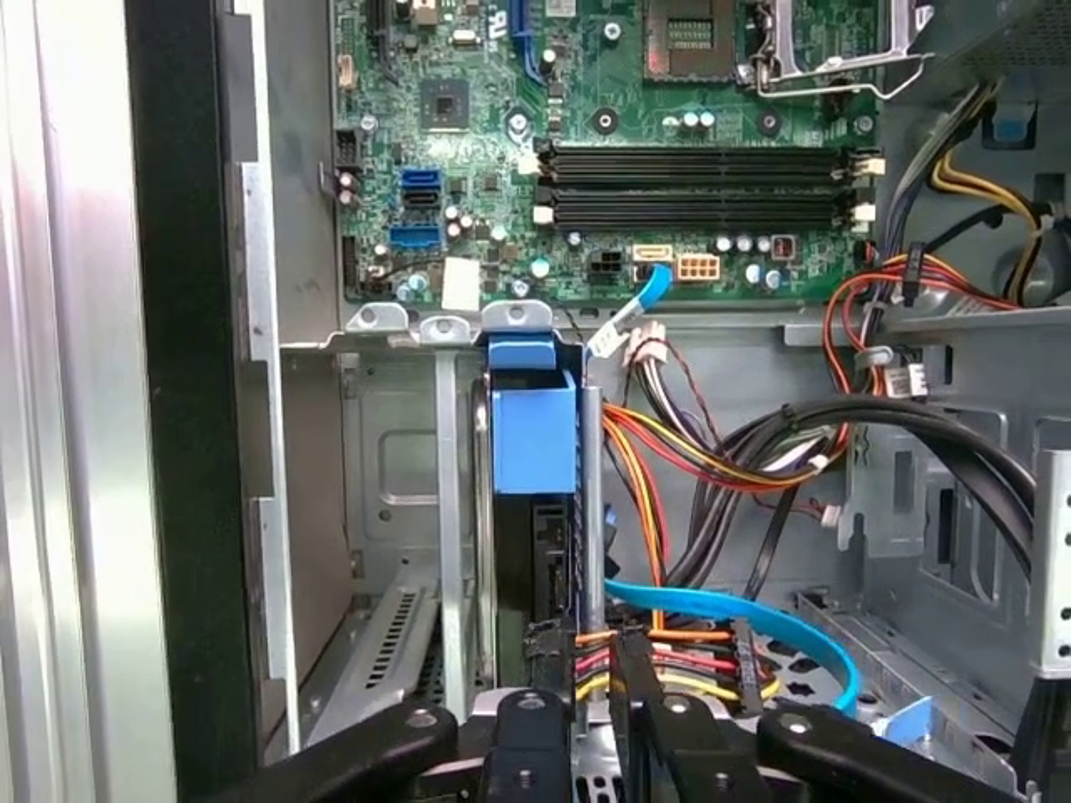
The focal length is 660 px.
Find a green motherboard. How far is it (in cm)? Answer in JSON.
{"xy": [559, 146], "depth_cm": 29.0}
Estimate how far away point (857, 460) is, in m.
0.270
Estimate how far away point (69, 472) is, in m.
0.141
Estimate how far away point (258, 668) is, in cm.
15.4
